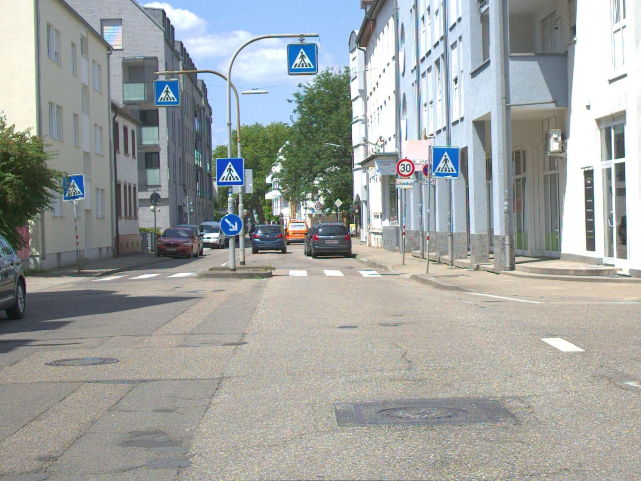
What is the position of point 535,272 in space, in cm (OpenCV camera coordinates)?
(475, 71, 3027)

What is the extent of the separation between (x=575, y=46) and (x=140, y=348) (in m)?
19.9

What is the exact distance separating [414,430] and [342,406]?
4.62ft

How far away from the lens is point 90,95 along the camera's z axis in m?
54.3

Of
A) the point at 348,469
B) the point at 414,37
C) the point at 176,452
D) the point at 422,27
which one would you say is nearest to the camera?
the point at 348,469

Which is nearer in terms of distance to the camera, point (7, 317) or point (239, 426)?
point (239, 426)

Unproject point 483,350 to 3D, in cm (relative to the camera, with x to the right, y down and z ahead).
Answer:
(175, 117, 1473)

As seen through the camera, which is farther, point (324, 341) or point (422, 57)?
point (422, 57)

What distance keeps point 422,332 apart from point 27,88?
31234mm

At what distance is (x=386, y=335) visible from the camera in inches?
656

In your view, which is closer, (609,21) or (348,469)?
(348,469)

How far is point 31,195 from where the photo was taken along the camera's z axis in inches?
1620

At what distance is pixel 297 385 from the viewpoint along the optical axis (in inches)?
485

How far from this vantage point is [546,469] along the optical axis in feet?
26.6

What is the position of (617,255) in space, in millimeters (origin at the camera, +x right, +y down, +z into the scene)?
(6489, 339, 29951)

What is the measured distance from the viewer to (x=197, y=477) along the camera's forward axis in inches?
321

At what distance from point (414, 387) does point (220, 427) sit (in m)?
2.50

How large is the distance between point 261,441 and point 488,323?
9.20 metres

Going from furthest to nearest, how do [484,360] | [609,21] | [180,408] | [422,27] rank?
1. [422,27]
2. [609,21]
3. [484,360]
4. [180,408]

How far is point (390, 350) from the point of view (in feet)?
49.0

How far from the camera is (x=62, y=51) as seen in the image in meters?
49.1

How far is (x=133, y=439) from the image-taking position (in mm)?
9573

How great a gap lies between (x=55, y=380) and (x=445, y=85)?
3319 centimetres
